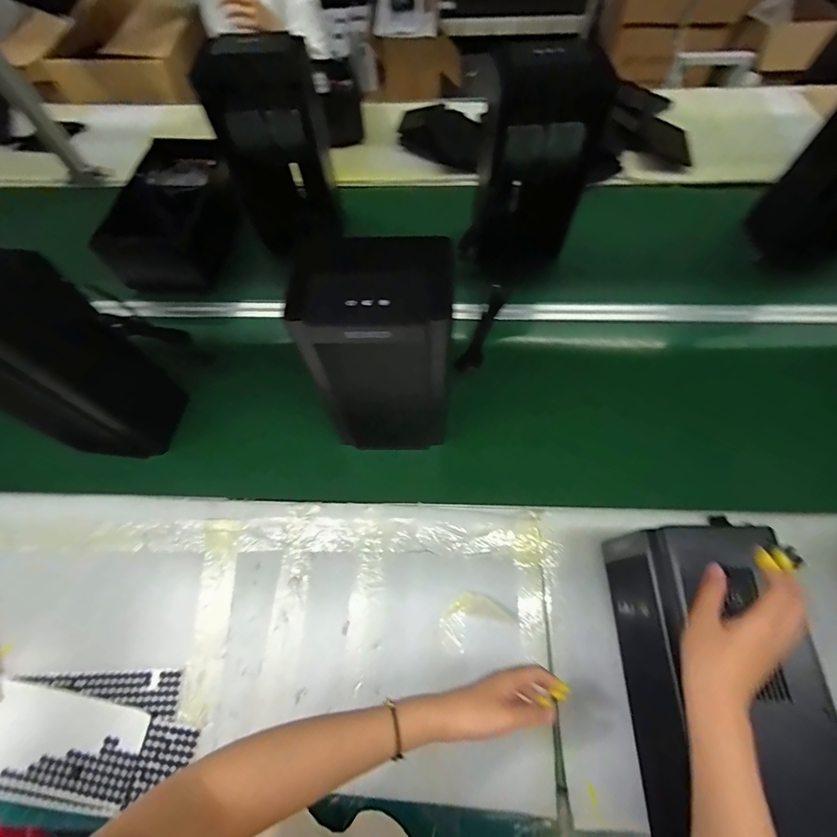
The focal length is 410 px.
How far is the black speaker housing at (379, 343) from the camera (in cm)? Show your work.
Edges: (368, 236), (368, 449)
Physical span ~ 31.4 cm
Apparent span = 449 - 236 = 213 px
Distance from the camera = focal length * physical span / apparent span = 410 * 31.4 / 213 = 60.4 cm
